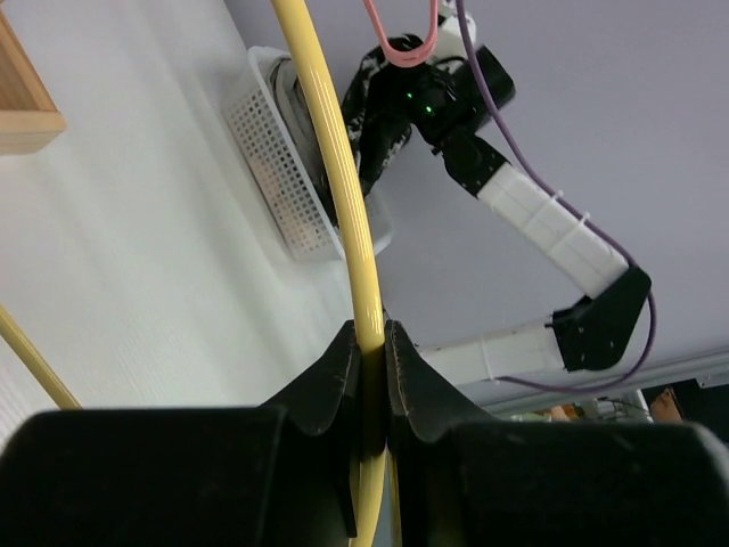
Operator: Distance to the spot at pixel <234, 318> exceeds distance to the spot at pixel <25, 243> by how much?
Robot: 18.6 centimeters.
Operator: Distance to the spot at pixel <137, 19> exceeds distance to the spot at pixel <346, 210> by how much?
Robot: 48.2 centimeters.
Operator: Distance to the spot at pixel <93, 272> exceeds distance to the spot at pixel <384, 414> by how much?
Robot: 30.6 centimeters.
